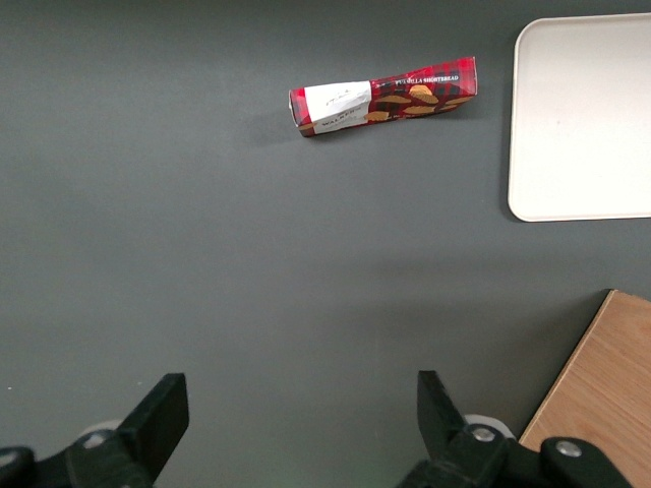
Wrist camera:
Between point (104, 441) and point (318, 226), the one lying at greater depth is point (318, 226).
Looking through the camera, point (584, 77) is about 52.8 centimetres away.
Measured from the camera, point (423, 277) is 58.7 centimetres away.
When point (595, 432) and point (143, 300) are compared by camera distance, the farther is point (143, 300).
